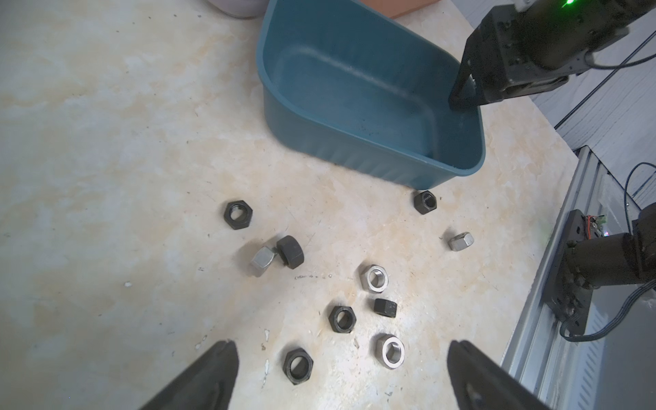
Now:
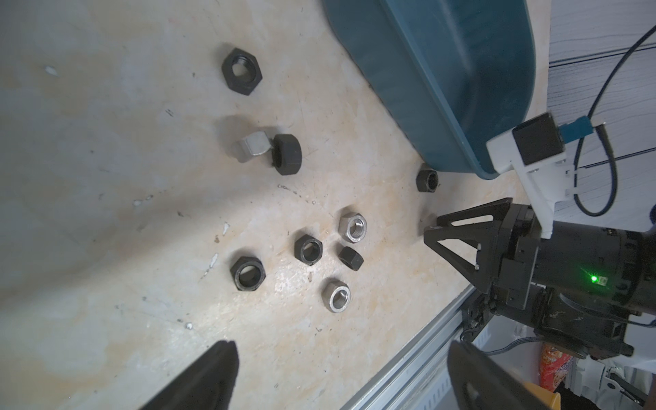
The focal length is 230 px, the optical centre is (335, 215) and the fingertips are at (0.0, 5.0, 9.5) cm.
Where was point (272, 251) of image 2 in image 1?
[312, 335]
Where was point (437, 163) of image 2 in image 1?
[424, 184]
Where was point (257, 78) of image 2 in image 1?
[250, 212]
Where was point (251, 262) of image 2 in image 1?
[296, 354]
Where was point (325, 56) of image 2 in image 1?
[292, 166]
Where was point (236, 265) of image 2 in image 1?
[285, 362]
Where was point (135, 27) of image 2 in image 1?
[166, 229]
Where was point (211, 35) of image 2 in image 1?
[211, 204]
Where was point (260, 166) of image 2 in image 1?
[275, 271]
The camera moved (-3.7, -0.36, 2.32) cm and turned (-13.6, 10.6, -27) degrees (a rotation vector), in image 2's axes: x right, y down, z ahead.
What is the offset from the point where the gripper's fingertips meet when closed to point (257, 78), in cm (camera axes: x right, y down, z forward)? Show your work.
Same point in image 1: (250, 212)
Lens distortion: small
With the camera's turn undone = (250, 212) rotated by (13.6, -10.6, 27) degrees = (219, 99)
Disparity in x = 219 - 257 = -38 px
Pixels from centre = 219 - 335 = -116 px
Depth = (focal length × move right - pixels from centre × move ahead) / disparity = (230 × (-3.7) - (-116) × 2.32) / (-38) = (-851 - (-269.12)) / (-38) = -581.88 / (-38) = 15.3 cm
Right of the camera ≈ -5.2 cm
Down from the camera ≈ -8.6 cm
Offset = (right, down, depth) - fingertips = (-5.2, -8.6, 15.3) - (0.0, 5.0, 9.5) = (-5.2, -13.6, 5.8) cm
Between the fingers? no
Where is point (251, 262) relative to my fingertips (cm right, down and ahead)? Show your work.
Same point in image 1: (296, 354)
Lens distortion: small, but non-square pixels can throw off triangulation
Depth by eye ≈ 15.7 cm
Right of the camera ≈ -5.7 cm
Down from the camera ≈ 3.0 cm
Offset = (right, down, depth) - fingertips = (-5.7, 3.0, 15.7) - (0.0, 5.0, 9.5) = (-5.7, -2.0, 6.2) cm
Between the fingers? no
